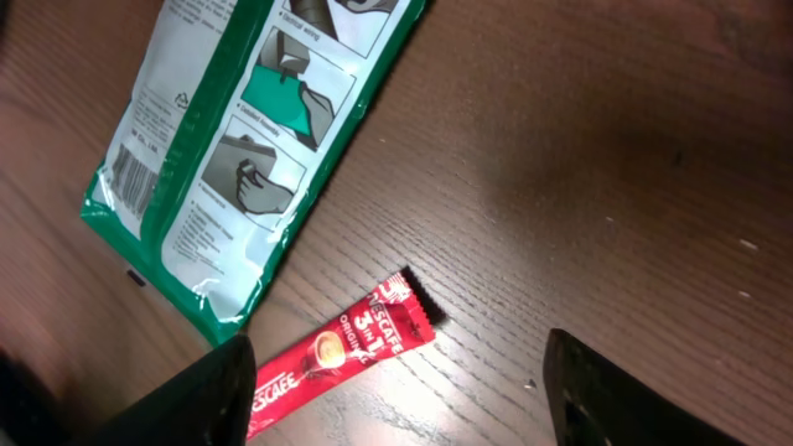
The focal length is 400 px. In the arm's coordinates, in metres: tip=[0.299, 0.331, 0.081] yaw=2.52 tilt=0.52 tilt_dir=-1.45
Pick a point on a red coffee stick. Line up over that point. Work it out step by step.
Red coffee stick: pixel (384, 327)
Where the gripper would land: (467, 290)
Gap right in the picture ≈ -0.036 m
Gap up in the picture ≈ -0.018 m
Picture right, in the arm's axes = (cos(yaw), sin(yaw)) = (cos(2.52), sin(2.52)) = (-0.813, 0.582)
Picture up, in the arm's axes = (-sin(yaw), cos(yaw)) = (-0.582, -0.813)
Move = gap right * picture right + gap up * picture up = -0.036 * (-0.813, 0.582) + (-0.018) * (-0.582, -0.813) = (0.040, -0.006) m
Goal = tip + move = (0.299, 0.331) + (0.040, -0.006) = (0.339, 0.325) m
Distance to move = sqrt(0.040^2 + (-0.006)^2) = 0.040 m
Lined up before the move (within 0.02 m)? 0.040 >= 0.02, so no
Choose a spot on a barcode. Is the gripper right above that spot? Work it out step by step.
Barcode: pixel (133, 183)
Where the gripper would land: (467, 290)
Gap right in the picture ≈ -0.188 m
Gap up in the picture ≈ 0.049 m
Picture right, in the arm's axes = (cos(yaw), sin(yaw)) = (cos(2.52), sin(2.52)) = (-0.813, 0.582)
Picture up, in the arm's axes = (-sin(yaw), cos(yaw)) = (-0.582, -0.813)
Move = gap right * picture right + gap up * picture up = -0.188 * (-0.813, 0.582) + 0.049 * (-0.582, -0.813) = (0.124, -0.149) m
Goal = tip + move = (0.299, 0.331) + (0.124, -0.149) = (0.423, 0.182) m
Distance to move = sqrt(0.124^2 + (-0.149)^2) = 0.194 m
Lined up (within 0.02 m)? 0.194 >= 0.02, so no
